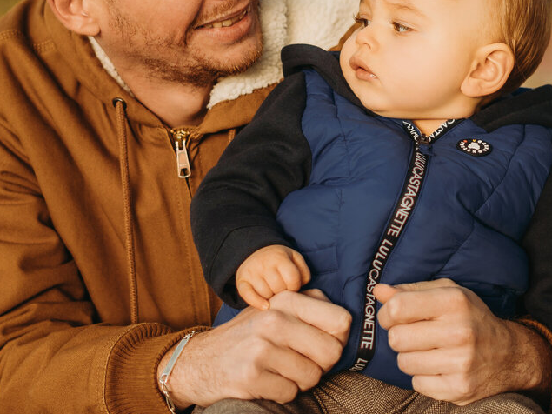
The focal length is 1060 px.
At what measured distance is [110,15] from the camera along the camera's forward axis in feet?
7.75

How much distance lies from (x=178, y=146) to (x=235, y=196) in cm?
44

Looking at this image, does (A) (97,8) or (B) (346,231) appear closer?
(B) (346,231)

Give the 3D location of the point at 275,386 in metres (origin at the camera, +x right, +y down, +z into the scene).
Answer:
(0.00, 0.29, 1.77)

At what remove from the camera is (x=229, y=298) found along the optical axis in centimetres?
194

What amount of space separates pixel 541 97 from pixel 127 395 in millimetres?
958

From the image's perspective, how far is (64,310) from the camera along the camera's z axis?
2262 mm

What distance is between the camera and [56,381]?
201 centimetres

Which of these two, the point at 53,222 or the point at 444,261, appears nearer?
the point at 444,261

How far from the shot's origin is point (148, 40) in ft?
7.72

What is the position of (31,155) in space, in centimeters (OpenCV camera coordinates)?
(-50, -11, 225)

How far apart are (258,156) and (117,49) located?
0.60 metres

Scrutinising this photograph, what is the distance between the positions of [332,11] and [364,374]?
39.8 inches

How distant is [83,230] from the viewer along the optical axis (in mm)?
2293

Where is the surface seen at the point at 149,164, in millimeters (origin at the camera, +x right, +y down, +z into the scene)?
(-273, -93, 2342)

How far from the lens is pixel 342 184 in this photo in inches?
75.6

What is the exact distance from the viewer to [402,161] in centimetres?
191

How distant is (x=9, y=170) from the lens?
7.46ft

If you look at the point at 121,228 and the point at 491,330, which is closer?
the point at 491,330

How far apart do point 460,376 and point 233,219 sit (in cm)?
48

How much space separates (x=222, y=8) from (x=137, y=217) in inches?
19.2
